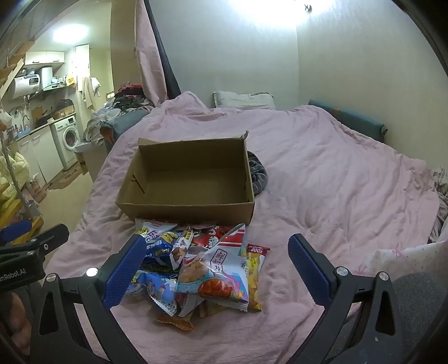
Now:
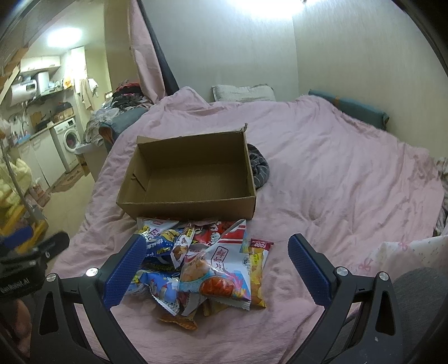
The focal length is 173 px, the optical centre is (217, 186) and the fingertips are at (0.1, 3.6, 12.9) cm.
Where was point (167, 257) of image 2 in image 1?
[165, 258]
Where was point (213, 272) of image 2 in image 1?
[212, 273]
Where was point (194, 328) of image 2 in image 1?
[190, 329]
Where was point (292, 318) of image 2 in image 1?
[287, 321]
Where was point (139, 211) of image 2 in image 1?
[137, 212]
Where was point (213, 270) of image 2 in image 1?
[212, 272]
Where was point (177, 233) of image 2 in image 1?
[176, 235]
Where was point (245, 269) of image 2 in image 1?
[243, 272]
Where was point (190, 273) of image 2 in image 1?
[189, 274]
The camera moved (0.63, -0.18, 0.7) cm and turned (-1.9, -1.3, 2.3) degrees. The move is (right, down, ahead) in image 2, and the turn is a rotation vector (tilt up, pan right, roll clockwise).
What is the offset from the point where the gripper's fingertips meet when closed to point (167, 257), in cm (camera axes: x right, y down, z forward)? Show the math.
Match in image 1: (165, 258)
Lens distortion: small
With the camera's turn undone = (165, 258) rotated by (1.9, 1.3, -2.3) degrees = (173, 253)
Shift in x = 173 − 167 = 6 px, too small to triangulate
Estimated depth ≈ 22.8 cm
Right of the camera ≈ -7.2 cm
Down from the camera ≈ 10.3 cm
Offset = (right, down, depth) − fingertips = (-7.2, 10.3, 22.8) − (0.1, 3.6, 12.9) = (-7.3, 6.7, 9.9) cm
Is that point where the fingertips would close? no
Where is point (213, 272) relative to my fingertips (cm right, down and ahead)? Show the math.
Match in image 1: (212, 273)
Lens distortion: small
With the camera's turn undone = (212, 273) rotated by (1.9, 1.3, -2.3) degrees = (219, 266)
Shift in x = 219 − 213 = 6 px, too small to triangulate
Estimated depth ≈ 16.3 cm
Right of the camera ≈ -0.3 cm
Down from the camera ≈ 8.8 cm
Offset = (right, down, depth) − fingertips = (-0.3, 8.8, 16.3) − (0.1, 3.6, 12.9) = (-0.4, 5.2, 3.4) cm
Is that point where the fingertips would close? no
